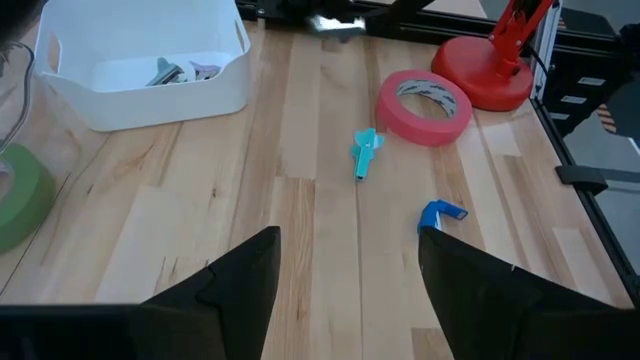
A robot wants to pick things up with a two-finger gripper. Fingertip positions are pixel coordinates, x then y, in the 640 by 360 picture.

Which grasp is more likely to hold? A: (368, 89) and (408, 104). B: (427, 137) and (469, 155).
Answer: A

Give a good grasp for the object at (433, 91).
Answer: [[373, 88], [405, 102]]

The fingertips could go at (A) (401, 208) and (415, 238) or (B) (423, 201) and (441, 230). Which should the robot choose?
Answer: B

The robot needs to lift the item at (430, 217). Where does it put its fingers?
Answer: [[429, 196], [449, 232]]

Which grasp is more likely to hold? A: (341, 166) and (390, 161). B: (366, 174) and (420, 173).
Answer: A

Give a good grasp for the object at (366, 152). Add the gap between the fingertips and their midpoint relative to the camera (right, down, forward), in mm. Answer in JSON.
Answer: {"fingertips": [[344, 161], [387, 161]], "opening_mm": 50, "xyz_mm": [49, -24, 357]}

